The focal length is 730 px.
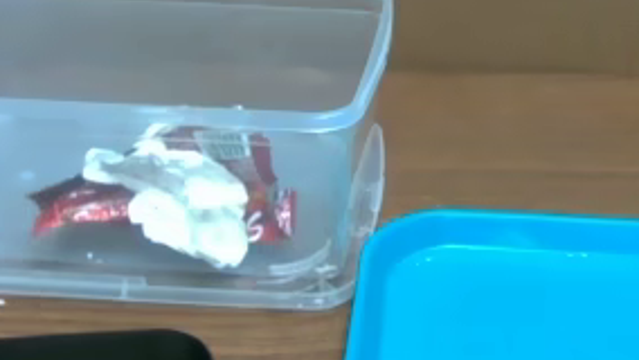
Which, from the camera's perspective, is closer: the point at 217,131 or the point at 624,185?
the point at 217,131

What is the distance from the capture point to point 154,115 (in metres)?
0.320

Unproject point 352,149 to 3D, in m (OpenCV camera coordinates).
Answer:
(0.015, -0.013, 0.323)

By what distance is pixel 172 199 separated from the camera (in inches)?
13.93

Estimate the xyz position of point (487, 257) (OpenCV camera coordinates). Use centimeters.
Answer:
(9.1, 4.2, 38.9)

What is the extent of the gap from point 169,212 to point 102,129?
0.054 meters

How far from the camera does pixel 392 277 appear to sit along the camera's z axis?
14.82 inches

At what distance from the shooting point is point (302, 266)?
1.224 feet

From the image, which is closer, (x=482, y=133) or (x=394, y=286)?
(x=394, y=286)

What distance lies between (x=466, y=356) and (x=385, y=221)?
11.5cm

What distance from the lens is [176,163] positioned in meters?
0.335

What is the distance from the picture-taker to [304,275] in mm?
372

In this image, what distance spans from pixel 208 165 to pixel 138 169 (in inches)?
1.30

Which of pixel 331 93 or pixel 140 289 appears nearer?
pixel 140 289

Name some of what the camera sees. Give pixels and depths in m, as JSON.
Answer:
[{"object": "red wrapper", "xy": [88, 205], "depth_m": 0.362}]

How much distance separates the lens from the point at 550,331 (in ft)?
1.108

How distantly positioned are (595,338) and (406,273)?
10.0 centimetres

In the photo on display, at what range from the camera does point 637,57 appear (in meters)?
0.590
